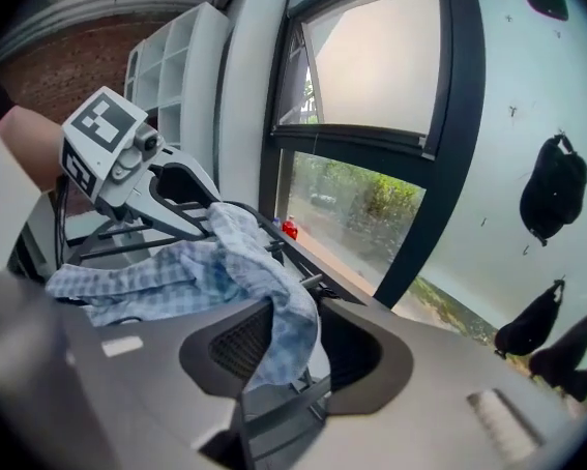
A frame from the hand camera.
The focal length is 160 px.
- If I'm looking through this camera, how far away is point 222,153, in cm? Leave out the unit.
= 77.4
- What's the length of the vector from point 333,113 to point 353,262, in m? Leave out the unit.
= 0.810
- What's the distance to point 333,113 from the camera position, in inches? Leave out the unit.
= 28.4
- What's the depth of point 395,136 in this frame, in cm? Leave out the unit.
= 31.9
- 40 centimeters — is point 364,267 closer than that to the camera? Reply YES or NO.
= NO
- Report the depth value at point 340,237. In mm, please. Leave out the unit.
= 703
